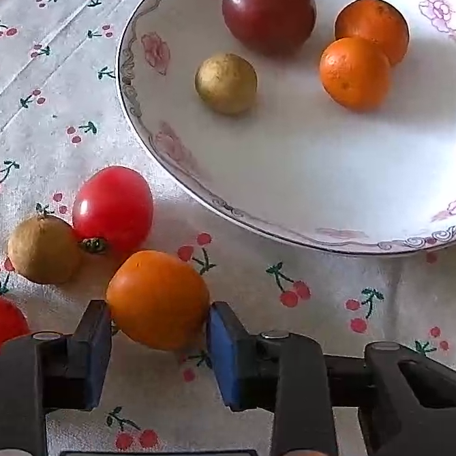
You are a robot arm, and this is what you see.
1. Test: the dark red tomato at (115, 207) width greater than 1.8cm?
yes
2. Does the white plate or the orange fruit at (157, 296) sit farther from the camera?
white plate
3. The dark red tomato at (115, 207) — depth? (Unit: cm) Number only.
17.7
